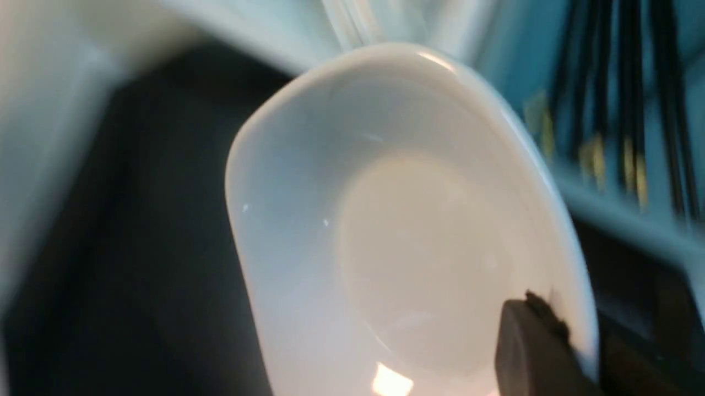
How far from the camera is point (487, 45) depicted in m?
0.28

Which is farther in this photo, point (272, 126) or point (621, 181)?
point (621, 181)

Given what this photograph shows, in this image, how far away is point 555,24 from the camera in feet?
1.13

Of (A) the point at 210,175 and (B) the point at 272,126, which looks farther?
(A) the point at 210,175

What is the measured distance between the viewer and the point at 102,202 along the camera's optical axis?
355mm

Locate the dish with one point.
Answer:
(396, 220)

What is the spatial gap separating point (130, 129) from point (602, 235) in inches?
13.28

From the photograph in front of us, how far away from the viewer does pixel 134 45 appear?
0.37m

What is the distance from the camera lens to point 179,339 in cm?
34.3

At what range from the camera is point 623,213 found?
33.4cm

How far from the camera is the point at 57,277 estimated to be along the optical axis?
13.81 inches

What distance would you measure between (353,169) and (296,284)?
0.04m

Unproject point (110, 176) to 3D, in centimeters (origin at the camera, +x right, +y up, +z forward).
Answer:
(-17.9, 2.2, 35.7)

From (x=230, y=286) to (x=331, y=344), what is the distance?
19.8cm

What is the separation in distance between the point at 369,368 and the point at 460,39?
0.18m

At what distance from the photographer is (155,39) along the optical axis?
367 millimetres

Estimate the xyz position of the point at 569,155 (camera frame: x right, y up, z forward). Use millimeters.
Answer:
(138, 34, 337)
